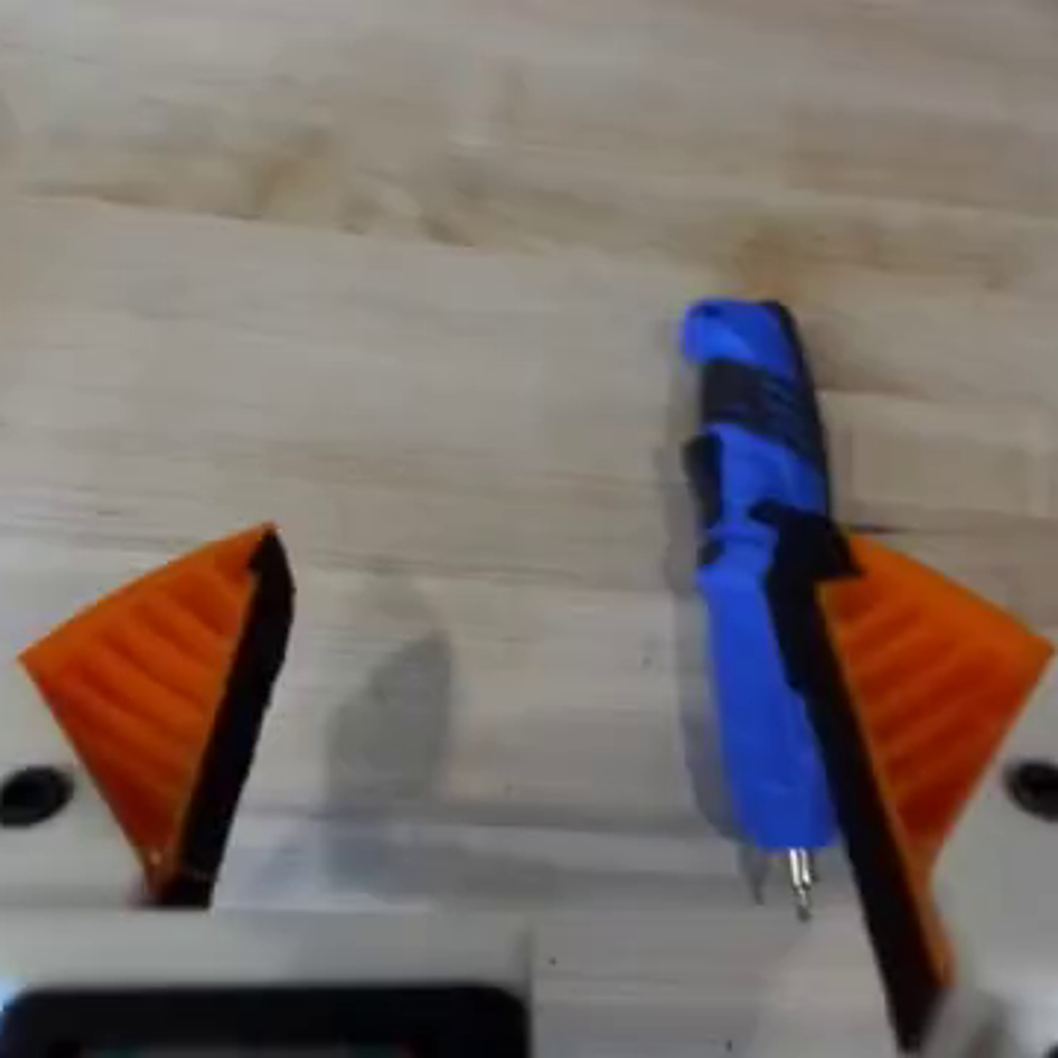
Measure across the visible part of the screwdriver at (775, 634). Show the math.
Actual size ≈ 23.2 cm
Edges: (740, 300), (805, 917)
Size in pixels = √((805 - 740)² + (917 - 300)²) = 620 px
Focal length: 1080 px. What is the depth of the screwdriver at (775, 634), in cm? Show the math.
Distance from the camera = focal length · actual size / size in pixels = 1080 · 23.2 / 620 = 40.4 cm
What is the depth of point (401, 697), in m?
0.397
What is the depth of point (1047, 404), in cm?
46.1
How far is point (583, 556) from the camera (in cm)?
41.9
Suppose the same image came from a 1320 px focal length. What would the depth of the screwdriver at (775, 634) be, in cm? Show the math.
Distance from the camera = focal length · actual size / size in pixels = 1320 · 23.2 / 620 = 49.4 cm
